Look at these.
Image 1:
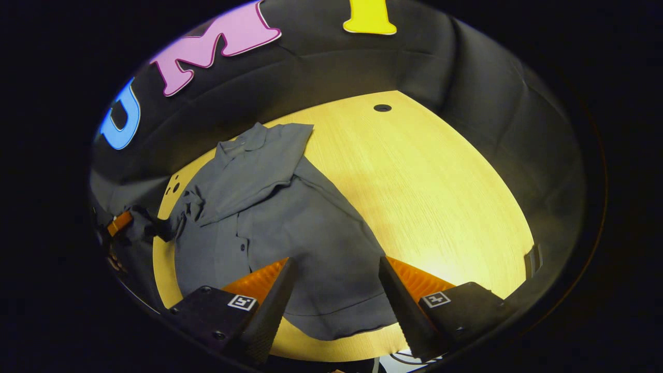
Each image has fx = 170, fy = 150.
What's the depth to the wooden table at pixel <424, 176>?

26.9 centimetres.

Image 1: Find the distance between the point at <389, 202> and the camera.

25.9 centimetres.

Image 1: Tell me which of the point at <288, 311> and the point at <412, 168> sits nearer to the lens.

The point at <288, 311>.

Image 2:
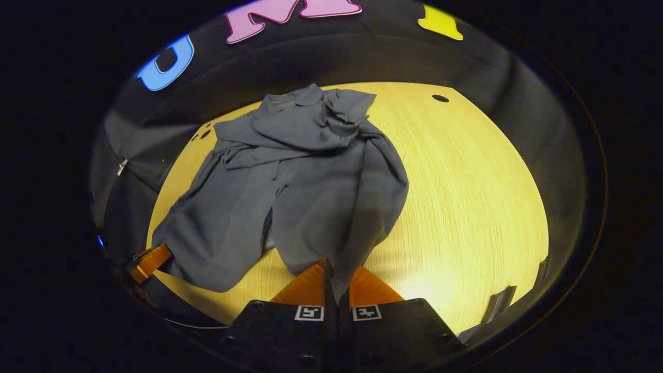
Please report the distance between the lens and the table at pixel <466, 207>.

18.4 centimetres.

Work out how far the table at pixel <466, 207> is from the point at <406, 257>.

12.4 centimetres.

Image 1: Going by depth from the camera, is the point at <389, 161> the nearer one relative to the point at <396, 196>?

Nope.

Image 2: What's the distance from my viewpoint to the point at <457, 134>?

26.1 centimetres.

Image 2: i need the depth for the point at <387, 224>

19.3 centimetres.

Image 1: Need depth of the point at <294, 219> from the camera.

27.4 centimetres.

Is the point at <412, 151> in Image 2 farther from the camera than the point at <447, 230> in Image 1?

Yep.

